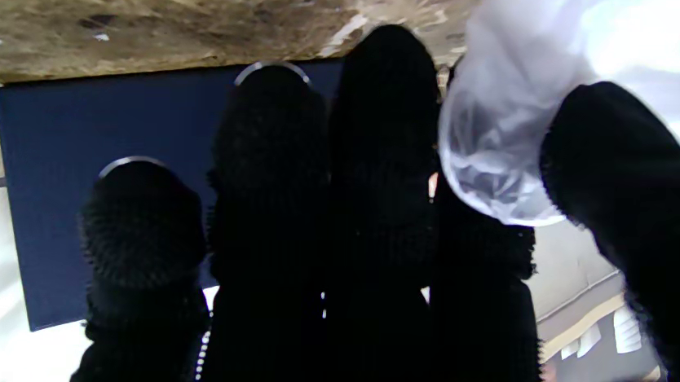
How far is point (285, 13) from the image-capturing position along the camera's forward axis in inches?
4.83

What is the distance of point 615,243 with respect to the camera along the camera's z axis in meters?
0.067

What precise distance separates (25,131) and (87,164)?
0.061 ft

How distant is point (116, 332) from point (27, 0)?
6.9cm

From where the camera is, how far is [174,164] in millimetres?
151

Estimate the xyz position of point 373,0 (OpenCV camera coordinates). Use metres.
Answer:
(0.010, -0.054, 0.123)

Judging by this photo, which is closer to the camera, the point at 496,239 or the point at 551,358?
the point at 496,239

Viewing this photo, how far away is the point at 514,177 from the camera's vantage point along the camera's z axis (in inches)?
3.60

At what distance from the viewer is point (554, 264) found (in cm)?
81.1

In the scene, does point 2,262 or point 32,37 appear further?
point 2,262

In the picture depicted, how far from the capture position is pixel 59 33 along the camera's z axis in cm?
11.1

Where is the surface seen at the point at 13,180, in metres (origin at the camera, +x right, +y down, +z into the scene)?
(-0.094, -0.003, 0.134)

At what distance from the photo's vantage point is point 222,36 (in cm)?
13.2

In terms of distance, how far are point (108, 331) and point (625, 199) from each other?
9.5cm

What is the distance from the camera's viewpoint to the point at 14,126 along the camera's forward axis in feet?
0.440

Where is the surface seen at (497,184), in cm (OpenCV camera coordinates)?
(3.3, -0.1, 9.3)

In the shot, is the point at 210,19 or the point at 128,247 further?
the point at 210,19

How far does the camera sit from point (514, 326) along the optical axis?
0.092 metres

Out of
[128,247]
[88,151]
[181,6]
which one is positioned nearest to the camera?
[128,247]

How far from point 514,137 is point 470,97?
0.040ft

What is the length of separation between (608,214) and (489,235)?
0.100ft

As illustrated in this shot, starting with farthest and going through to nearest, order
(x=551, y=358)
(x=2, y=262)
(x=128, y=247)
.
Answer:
(x=551, y=358) → (x=2, y=262) → (x=128, y=247)

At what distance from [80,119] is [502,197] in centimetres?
12.6
